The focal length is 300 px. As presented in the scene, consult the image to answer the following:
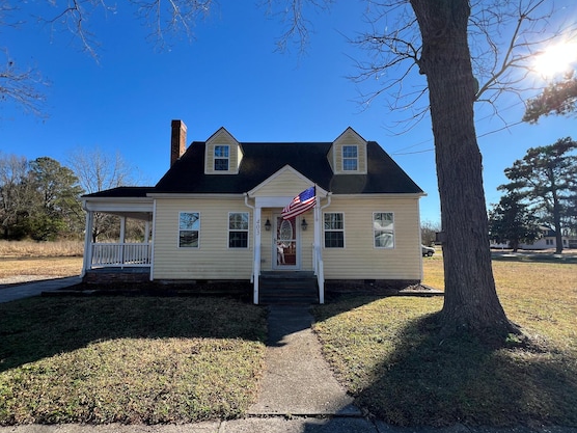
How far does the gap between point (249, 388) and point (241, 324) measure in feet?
9.33

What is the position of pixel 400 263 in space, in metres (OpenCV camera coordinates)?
(4.00, 1.70, 10.80)

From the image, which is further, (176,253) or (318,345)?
(176,253)

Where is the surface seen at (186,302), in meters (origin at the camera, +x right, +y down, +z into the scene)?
(-2.98, 2.51, 8.51)

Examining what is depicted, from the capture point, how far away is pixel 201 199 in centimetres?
1085

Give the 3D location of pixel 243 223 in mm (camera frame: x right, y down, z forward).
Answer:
(-1682, 281, 10897)

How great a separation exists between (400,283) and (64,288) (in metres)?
12.0

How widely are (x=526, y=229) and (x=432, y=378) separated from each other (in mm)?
44982

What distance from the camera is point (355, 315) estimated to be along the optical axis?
729cm

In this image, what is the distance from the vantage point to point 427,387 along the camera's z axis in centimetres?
361

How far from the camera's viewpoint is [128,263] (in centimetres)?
1147

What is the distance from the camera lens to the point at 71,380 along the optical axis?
359 centimetres

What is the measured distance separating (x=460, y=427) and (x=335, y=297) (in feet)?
22.0

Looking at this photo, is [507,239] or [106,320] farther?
[507,239]

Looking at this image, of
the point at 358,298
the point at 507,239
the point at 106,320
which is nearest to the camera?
the point at 106,320

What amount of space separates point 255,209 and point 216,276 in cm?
294

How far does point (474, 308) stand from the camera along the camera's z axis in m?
5.30

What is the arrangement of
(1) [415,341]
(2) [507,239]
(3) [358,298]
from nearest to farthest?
(1) [415,341]
(3) [358,298]
(2) [507,239]

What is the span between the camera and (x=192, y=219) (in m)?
10.8

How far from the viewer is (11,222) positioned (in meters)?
36.3

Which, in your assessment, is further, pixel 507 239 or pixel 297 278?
pixel 507 239

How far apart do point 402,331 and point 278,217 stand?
624 cm

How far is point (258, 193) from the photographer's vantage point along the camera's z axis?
10.0m
